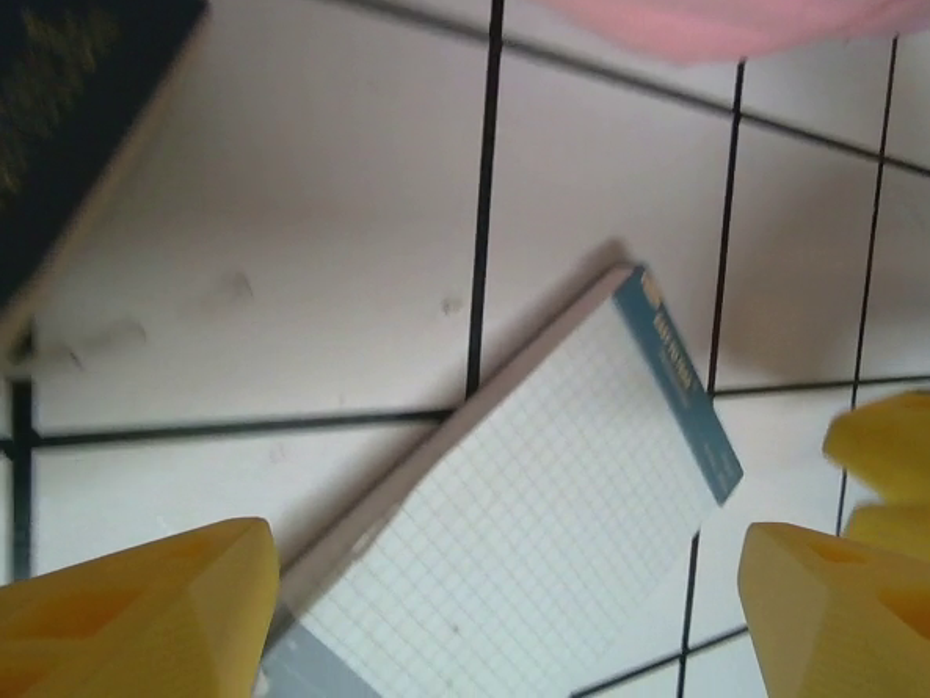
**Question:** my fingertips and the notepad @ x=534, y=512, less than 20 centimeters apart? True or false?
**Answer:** true

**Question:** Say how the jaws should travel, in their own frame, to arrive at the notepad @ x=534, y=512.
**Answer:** right: 0.8 centimeters, down: 5.4 centimeters and forward: 6.6 centimeters

